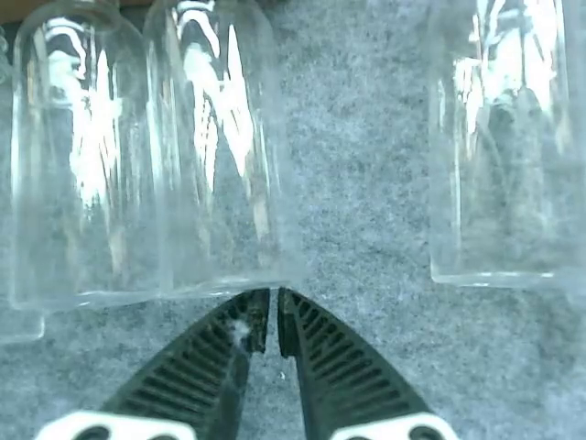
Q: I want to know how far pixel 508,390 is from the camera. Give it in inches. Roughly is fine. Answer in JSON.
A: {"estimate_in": 5}
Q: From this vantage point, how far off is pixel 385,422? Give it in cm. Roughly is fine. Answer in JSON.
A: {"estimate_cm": 8}
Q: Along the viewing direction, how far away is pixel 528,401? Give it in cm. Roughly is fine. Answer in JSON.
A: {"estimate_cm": 13}
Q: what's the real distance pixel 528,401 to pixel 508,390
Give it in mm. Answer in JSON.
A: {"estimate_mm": 7}
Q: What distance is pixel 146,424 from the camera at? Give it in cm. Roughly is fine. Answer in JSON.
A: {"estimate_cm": 7}
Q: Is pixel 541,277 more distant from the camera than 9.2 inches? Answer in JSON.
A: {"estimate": false}
